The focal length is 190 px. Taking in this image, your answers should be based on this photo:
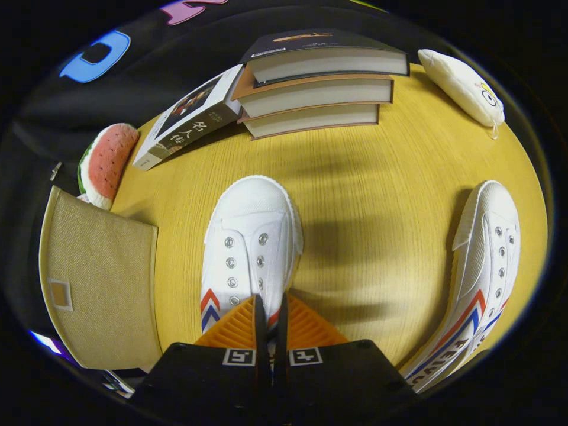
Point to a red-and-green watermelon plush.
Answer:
(107, 163)

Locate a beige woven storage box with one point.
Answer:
[96, 278]

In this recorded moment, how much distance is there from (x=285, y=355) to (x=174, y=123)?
349 mm

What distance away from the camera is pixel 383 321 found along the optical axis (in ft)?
0.420

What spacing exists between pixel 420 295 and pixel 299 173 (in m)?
0.190

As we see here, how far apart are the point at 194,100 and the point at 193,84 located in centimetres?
35.1

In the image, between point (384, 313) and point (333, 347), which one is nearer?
point (333, 347)

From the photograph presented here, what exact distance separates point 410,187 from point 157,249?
0.346m

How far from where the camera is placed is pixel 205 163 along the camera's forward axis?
274mm

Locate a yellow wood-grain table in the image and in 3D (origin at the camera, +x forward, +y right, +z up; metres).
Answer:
(380, 177), at (0.180, 0.100, 0.043)

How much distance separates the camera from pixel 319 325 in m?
0.092

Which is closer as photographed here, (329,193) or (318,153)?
(329,193)

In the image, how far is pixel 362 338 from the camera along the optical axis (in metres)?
0.127

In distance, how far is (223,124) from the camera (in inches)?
8.99

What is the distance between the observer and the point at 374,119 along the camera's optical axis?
0.196 meters

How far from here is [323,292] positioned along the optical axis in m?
0.158

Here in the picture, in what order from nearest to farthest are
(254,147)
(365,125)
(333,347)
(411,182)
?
(333,347)
(411,182)
(365,125)
(254,147)

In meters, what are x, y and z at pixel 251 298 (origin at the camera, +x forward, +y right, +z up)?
(0.126, -0.023, -0.071)

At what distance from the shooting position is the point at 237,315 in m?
0.105

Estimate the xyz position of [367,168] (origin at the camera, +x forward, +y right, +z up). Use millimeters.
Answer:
(187, 89, 54)
